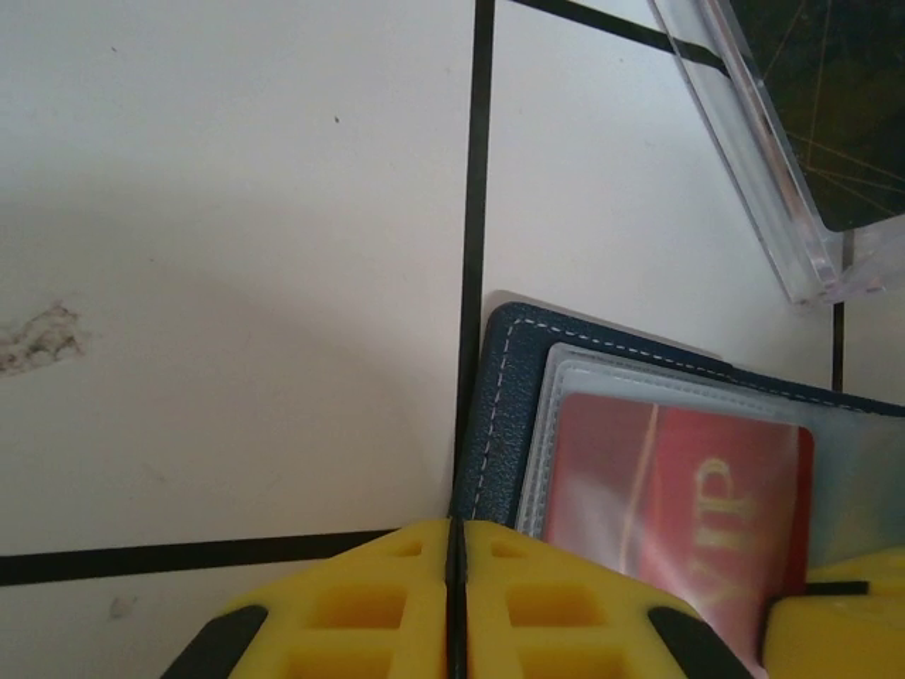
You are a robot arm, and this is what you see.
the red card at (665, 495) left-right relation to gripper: right
